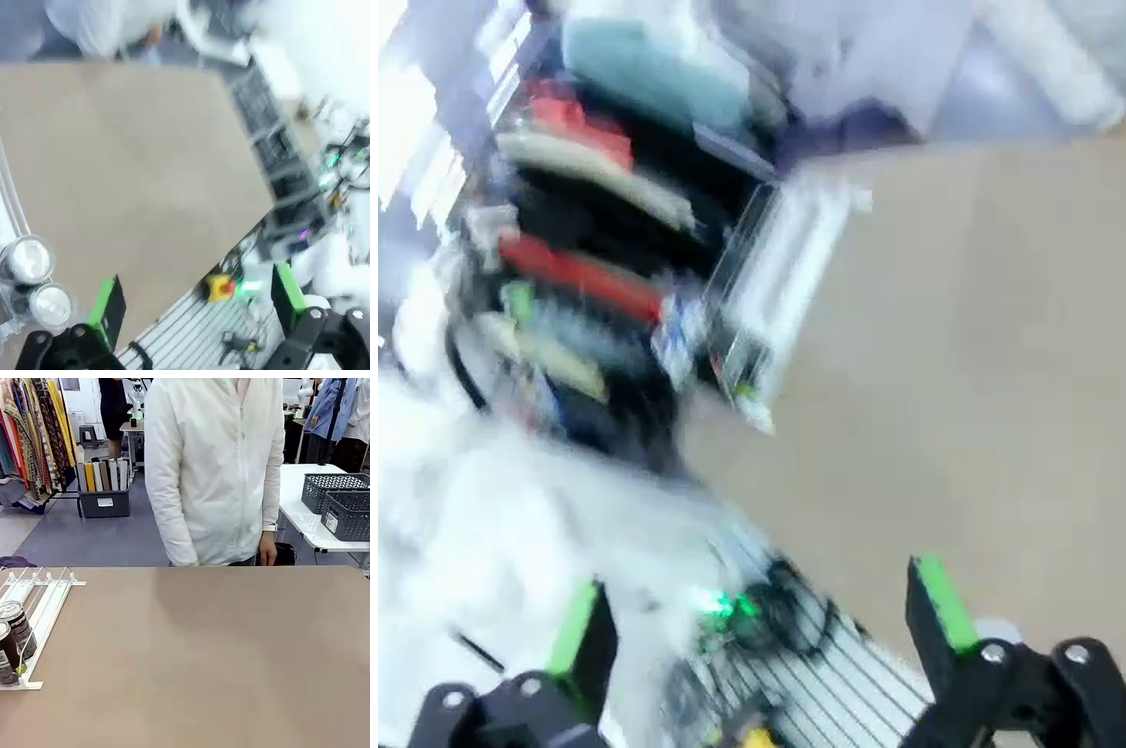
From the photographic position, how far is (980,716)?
7.6 centimetres

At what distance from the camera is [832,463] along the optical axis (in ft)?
2.025

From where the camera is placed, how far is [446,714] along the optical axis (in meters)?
0.081

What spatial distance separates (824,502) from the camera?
2.005 ft

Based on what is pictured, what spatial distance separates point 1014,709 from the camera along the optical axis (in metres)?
0.083

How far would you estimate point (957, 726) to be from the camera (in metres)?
0.076

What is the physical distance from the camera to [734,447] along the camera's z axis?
82.8 cm
